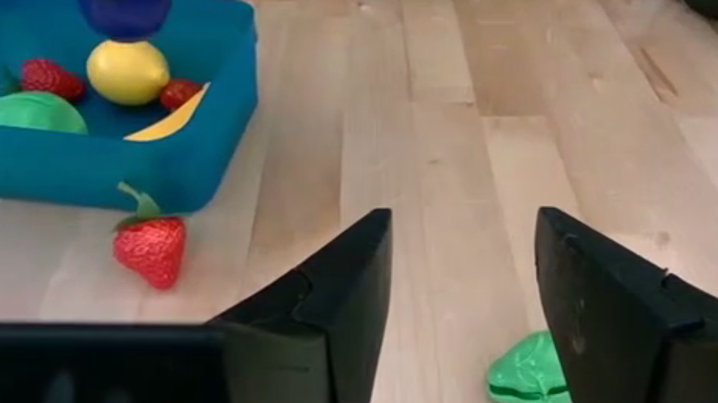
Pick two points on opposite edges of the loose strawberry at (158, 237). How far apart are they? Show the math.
Real span ~ 3.0 cm
Opposite edges: (117, 234), (185, 240)
Span in the image = sqrt((185 - 117)**2 + (240 - 234)**2) = 68 px
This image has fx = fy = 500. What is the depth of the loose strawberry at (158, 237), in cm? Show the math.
Distance from the camera = focal length * real span / span in the image = 500 * 3.0 / 68 = 22.1 cm
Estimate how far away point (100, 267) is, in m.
0.246
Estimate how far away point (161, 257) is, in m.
0.230
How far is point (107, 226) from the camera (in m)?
0.262
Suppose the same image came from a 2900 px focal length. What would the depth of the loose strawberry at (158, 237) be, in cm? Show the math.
Distance from the camera = focal length * real span / span in the image = 2900 * 3.0 / 68 = 127.9 cm
